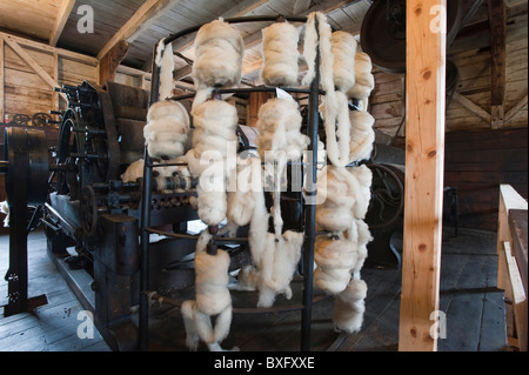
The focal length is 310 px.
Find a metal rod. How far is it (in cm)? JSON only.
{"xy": [310, 213], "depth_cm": 152.8}
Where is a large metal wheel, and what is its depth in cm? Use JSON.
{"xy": [26, 163], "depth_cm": 222.7}
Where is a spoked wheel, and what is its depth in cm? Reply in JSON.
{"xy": [67, 156], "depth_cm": 323.3}
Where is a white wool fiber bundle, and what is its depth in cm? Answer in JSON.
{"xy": [328, 84], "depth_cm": 153.2}
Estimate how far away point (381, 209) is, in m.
3.276
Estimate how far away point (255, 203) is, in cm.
152.1
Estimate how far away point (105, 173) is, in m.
2.635
